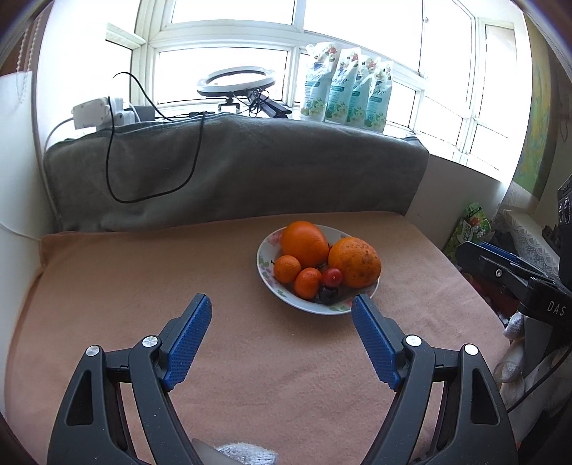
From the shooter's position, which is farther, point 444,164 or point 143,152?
point 444,164

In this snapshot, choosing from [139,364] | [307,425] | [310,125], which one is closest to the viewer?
[139,364]

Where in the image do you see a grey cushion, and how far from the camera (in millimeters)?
[250, 168], 335 millimeters

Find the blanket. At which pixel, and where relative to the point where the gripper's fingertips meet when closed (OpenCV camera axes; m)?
(143,279), offset (-0.207, 0.027, 0.147)

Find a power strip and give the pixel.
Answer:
[97,113]

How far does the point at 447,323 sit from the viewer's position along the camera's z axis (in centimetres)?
25.2

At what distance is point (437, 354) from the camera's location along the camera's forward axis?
0.06 metres

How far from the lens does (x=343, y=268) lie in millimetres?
264

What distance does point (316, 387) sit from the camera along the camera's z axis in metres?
0.19

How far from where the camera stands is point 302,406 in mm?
170

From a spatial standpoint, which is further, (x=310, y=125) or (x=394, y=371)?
(x=310, y=125)

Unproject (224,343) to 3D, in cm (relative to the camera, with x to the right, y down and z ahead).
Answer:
(-6.6, 12.1, 22.4)

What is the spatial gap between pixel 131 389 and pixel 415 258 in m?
0.50

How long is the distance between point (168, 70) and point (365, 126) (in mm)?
955

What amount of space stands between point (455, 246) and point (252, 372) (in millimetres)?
833

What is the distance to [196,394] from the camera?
0.17 metres

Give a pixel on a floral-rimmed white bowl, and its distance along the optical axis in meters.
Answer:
(266,250), 0.323 meters

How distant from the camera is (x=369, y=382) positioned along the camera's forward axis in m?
0.19

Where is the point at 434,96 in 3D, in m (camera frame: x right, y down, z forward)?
(1.093, -1.015, 1.039)

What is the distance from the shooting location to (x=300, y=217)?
0.43 metres

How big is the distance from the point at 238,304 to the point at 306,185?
243mm

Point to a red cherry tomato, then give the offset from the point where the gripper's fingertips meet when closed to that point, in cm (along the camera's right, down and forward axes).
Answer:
[333, 276], offset (6.0, 1.1, 12.3)

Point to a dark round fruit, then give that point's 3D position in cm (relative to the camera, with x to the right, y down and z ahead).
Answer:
[328,293], at (5.6, 6.8, 25.8)
